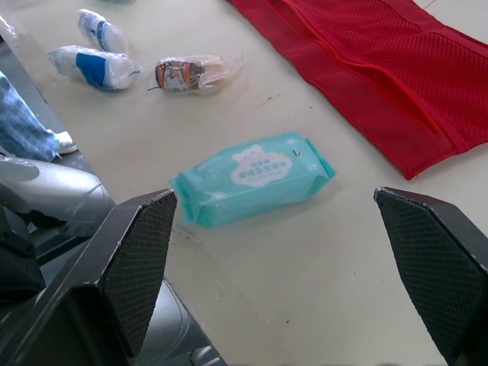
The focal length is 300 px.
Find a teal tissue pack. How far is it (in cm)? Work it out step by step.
Position in the image: (256, 177)
Edges: (243, 144), (262, 211)
Size in the image = √((262 - 243)² + (211 - 144)²) = 70 px
Physical size ≈ 4.8 cm
Depth = focal length · physical size / size in the image = 300 · 4.8 / 70 = 20.6 cm
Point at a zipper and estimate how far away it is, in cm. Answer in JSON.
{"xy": [303, 28], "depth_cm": 33.6}
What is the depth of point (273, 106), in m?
0.268
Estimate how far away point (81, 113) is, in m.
0.288
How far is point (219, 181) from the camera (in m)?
0.194
